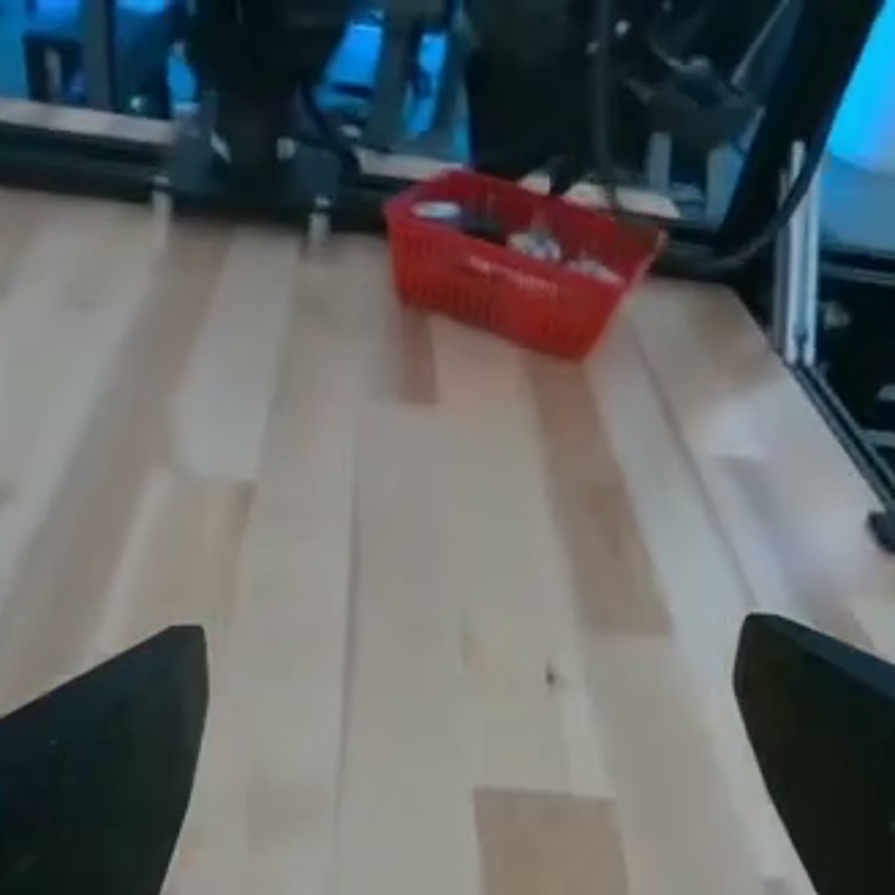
- the red basket located at (515, 295) est. width: 143 mm.
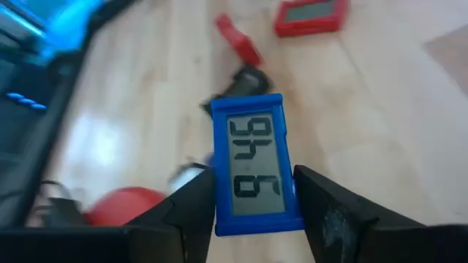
- the blue digital clock est. width: 31 mm.
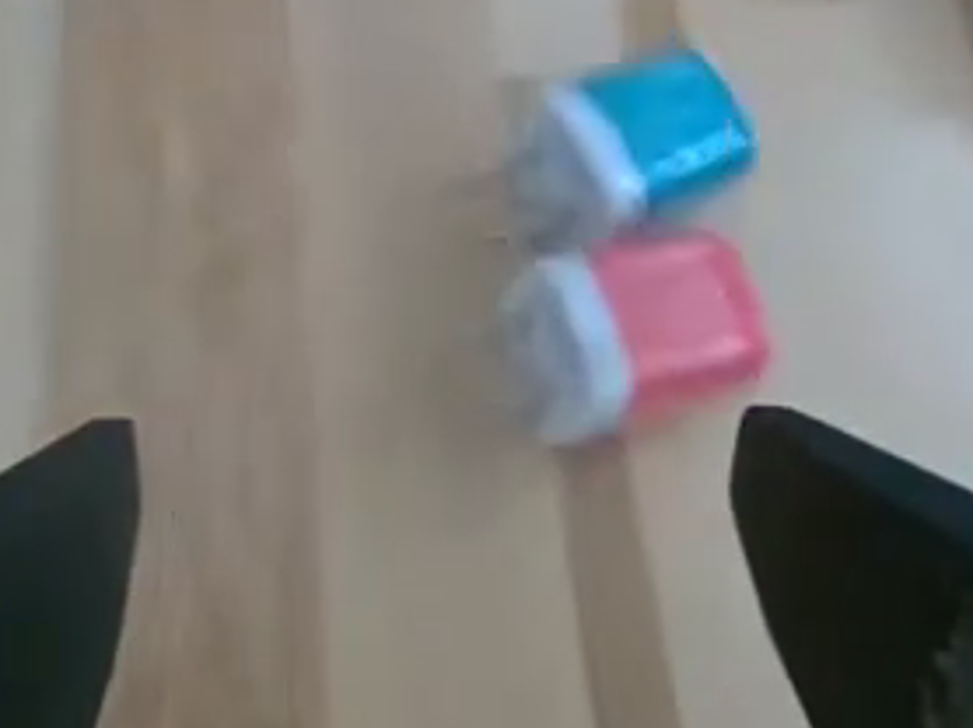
- the pink phone-charger block est. width: 29 mm.
